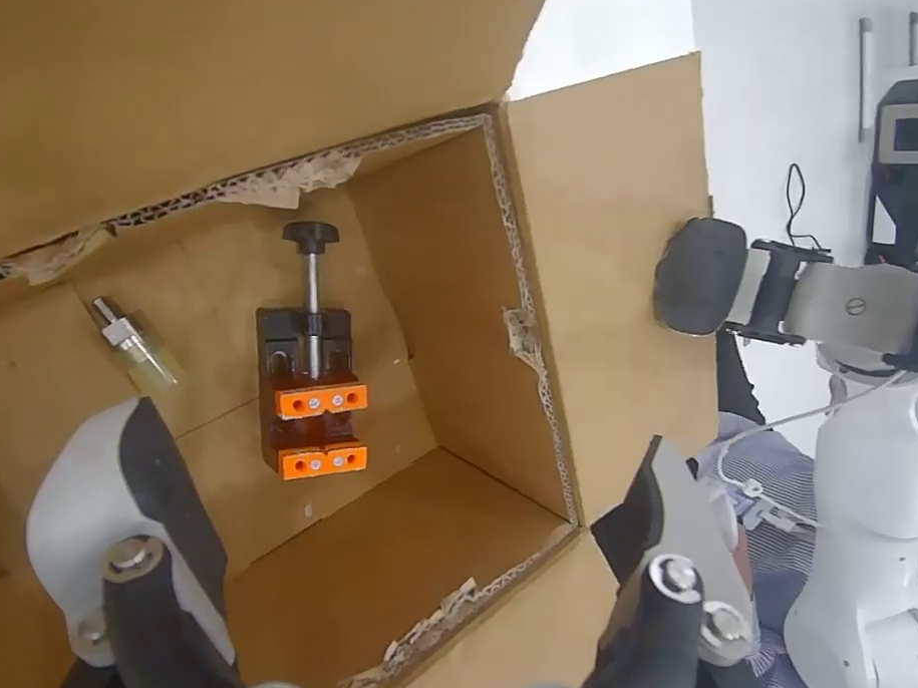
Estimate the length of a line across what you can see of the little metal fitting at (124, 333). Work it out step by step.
Actual span ≈ 6.3 cm
Endpoints: (96, 297), (168, 389)
Apparent span = √((168 − 96)² + (389 − 297)²) = 117 px
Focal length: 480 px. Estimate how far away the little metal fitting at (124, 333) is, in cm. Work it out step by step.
Distance from the camera = focal length × actual span ÷ apparent span = 480 × 6.3 ÷ 117 = 25.8 cm
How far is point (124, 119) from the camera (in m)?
0.110
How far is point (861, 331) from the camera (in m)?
0.225
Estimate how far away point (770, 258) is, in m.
0.242
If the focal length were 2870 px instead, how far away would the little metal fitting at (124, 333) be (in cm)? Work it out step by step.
Distance from the camera = focal length × actual span ÷ apparent span = 2870 × 6.3 ÷ 117 = 154.5 cm
